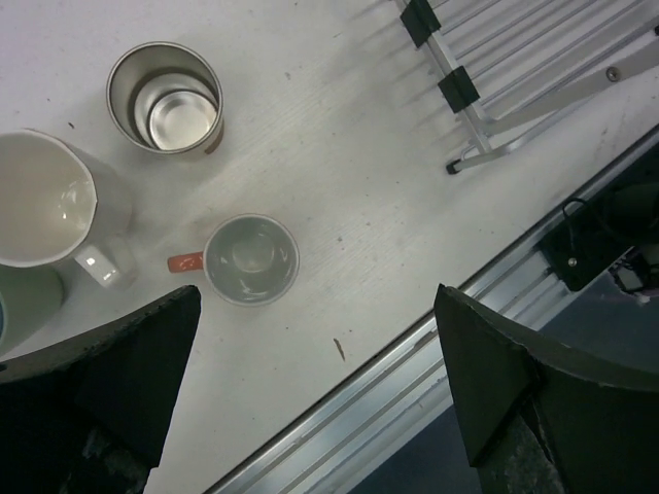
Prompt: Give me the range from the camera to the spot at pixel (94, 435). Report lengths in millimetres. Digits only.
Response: 86

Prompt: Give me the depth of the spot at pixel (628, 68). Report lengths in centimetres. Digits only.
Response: 20

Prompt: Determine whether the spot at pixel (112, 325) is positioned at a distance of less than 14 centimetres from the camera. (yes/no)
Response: Yes

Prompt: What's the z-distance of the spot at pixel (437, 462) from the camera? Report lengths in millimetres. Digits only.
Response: 420

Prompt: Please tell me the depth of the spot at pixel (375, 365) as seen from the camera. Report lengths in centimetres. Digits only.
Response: 40

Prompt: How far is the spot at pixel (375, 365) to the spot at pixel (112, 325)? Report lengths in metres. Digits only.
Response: 0.33

